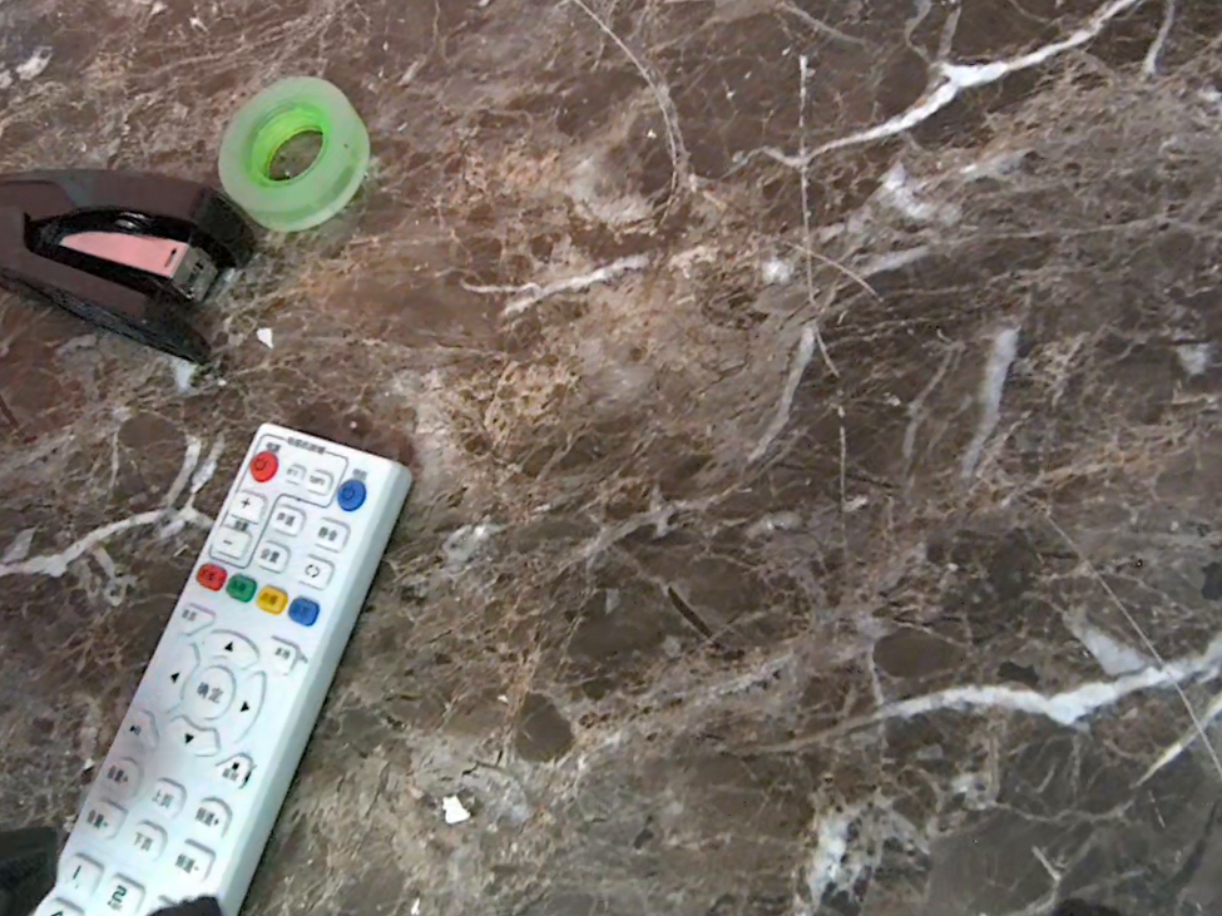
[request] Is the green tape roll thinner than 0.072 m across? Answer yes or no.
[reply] Yes.
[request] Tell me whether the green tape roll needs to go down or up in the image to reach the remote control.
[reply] down
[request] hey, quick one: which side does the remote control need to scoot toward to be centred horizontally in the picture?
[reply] right
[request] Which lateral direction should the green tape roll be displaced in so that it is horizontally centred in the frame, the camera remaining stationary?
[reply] right
